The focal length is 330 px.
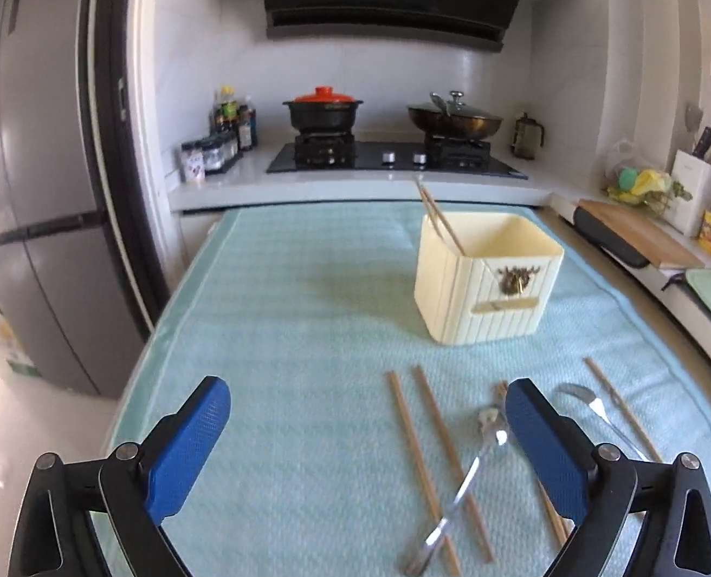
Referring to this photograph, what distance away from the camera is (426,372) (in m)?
0.365

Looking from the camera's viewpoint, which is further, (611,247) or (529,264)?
(611,247)

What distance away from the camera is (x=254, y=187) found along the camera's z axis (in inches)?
29.19

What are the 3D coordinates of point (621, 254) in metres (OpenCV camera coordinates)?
(0.558, -0.071, 0.539)

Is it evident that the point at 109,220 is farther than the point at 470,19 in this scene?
No

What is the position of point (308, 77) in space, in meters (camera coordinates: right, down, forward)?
(-0.185, -0.797, 1.074)

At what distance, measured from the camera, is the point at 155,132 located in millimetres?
617

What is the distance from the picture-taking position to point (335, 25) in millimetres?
899

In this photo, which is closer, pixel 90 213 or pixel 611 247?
pixel 611 247

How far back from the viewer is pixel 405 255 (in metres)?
0.581

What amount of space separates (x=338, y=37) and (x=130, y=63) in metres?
0.809

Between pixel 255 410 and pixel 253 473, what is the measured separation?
0.074 m

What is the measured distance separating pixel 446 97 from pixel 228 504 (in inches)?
55.10

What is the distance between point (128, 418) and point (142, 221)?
566 millimetres

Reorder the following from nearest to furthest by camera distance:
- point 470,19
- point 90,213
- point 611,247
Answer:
1. point 611,247
2. point 90,213
3. point 470,19

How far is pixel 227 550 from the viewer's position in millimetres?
193

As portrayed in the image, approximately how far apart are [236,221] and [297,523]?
63.0 centimetres

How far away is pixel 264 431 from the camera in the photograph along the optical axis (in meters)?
0.298

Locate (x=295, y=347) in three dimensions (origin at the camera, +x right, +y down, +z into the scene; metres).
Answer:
(-0.072, 0.071, 0.396)

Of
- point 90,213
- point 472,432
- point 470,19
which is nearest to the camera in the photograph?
point 472,432

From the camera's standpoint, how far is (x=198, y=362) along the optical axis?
0.365 meters

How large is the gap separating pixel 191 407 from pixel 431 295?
0.350 metres

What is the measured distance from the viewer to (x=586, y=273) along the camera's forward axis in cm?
54.4
